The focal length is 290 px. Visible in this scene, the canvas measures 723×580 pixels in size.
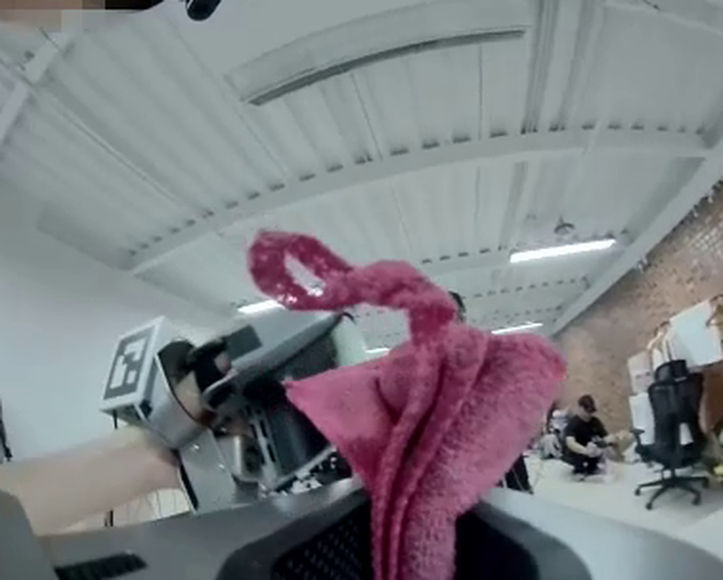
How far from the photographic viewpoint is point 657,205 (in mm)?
2209

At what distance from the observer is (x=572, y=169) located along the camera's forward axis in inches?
83.14

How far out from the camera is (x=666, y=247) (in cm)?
210.5

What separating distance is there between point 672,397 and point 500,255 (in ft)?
8.067

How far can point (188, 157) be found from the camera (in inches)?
79.38

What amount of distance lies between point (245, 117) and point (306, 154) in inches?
19.98

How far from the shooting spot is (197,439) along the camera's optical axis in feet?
0.537

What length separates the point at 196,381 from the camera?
17.8 centimetres

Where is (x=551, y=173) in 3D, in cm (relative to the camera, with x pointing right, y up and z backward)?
(163.6, 110.3, -219.5)

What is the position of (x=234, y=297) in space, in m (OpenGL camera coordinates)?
(-1.884, -0.079, -4.211)

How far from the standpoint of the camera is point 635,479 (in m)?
1.732

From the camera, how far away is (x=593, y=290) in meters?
3.787

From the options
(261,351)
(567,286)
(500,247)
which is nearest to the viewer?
(261,351)

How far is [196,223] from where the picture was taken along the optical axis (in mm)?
2692

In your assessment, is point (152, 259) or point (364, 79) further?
point (152, 259)

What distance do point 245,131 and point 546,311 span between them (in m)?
5.753

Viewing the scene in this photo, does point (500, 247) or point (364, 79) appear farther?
point (500, 247)

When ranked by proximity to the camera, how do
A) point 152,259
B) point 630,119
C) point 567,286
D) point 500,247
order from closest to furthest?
point 630,119 → point 152,259 → point 500,247 → point 567,286

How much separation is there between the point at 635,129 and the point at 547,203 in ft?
3.618

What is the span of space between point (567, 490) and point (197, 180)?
459.9cm

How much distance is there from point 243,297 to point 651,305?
17.844 feet

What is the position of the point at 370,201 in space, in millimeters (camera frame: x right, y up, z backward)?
(68, 806, -2642)

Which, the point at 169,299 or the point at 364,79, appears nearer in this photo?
the point at 364,79
